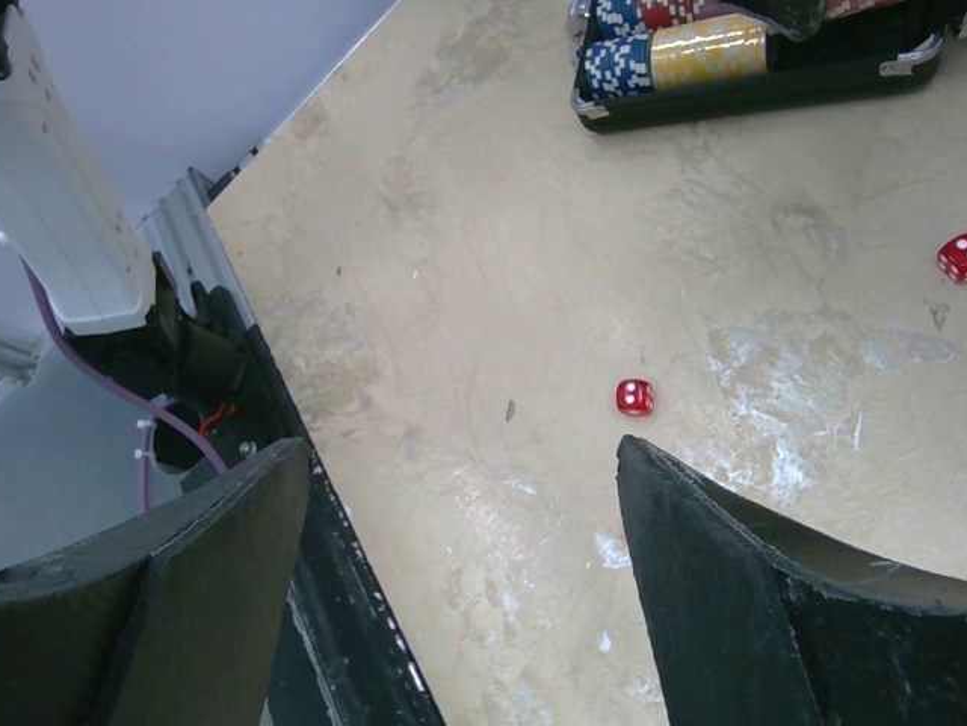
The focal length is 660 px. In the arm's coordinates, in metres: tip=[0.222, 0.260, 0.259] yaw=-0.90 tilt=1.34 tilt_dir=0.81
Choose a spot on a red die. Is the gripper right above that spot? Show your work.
Red die: at (966, 257)
Spot straight below the gripper: (695, 618)
Error right in the picture ≈ 0.159 m
Error up in the picture ≈ 0.149 m
Picture right, in the arm's axes = (cos(yaw), sin(yaw)) = (cos(-0.90), sin(-0.90)) = (0.622, -0.783)
Picture up, in the arm's axes = (-sin(yaw), cos(yaw)) = (0.783, 0.622)
Move = error right * picture right + error up * picture up = 0.159 * (0.622, -0.783) + 0.149 * (0.783, 0.622) = (0.216, -0.032) m
Target = tip + move = (0.222, 0.260) + (0.216, -0.032) = (0.438, 0.228) m
Length of the move = sqrt(0.216^2 + (-0.032)^2) = 0.218 m
Lined up (within 0.02 m)? 0.218 >= 0.02, so no
